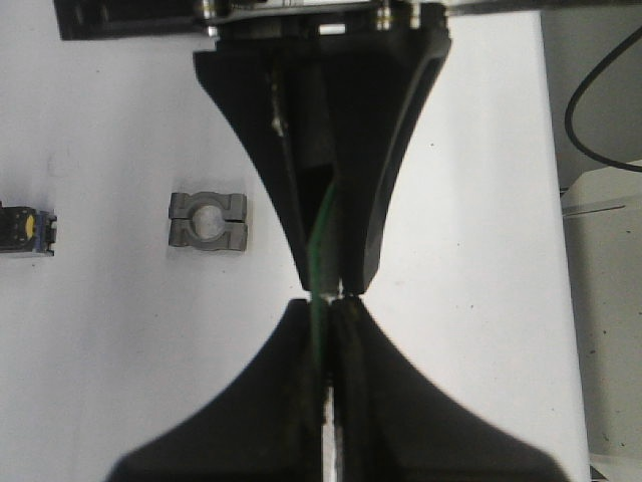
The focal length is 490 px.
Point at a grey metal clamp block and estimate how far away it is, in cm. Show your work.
Position in the image: (184, 205)
Edge pixels: (172, 221), (244, 221)
Size in pixels = 244 − 172 = 72 px
Physical size ≈ 4.9 cm
Depth = focal length × physical size ÷ size in pixels = 490 × 4.9 ÷ 72 = 33.3 cm
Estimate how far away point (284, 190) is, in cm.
12.5
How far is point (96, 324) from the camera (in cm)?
33.7
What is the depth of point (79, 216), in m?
0.353
